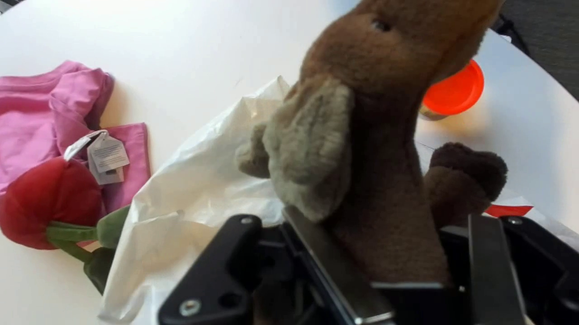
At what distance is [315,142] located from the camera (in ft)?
0.334

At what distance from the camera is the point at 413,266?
0.323 ft

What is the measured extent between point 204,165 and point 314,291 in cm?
17.9

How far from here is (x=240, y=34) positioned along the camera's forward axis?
0.361 m

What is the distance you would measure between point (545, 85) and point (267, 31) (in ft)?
0.913

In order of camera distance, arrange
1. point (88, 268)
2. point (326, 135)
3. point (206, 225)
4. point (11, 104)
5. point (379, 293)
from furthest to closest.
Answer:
1. point (11, 104)
2. point (88, 268)
3. point (206, 225)
4. point (326, 135)
5. point (379, 293)

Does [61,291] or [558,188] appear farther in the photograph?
[61,291]

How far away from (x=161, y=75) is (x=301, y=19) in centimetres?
16.7

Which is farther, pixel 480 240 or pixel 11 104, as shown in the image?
pixel 11 104

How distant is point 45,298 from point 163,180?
27.8cm

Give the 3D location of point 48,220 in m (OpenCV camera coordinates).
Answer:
(-0.202, 0.047, 0.277)

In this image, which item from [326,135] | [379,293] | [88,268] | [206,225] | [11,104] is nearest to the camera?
[379,293]

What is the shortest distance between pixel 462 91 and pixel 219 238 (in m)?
0.252

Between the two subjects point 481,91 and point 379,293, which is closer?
point 379,293

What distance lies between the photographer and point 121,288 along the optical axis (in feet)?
0.741

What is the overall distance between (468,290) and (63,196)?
311 mm

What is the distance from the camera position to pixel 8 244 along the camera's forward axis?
390mm

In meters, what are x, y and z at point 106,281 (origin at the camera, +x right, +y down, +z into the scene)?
(-0.170, 0.108, 0.305)

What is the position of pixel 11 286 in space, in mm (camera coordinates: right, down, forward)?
(-328, 144, 389)

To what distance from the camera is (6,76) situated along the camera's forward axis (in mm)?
371

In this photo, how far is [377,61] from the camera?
0.093 metres

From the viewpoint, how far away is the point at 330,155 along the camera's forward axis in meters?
0.101

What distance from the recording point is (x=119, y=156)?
0.363 metres
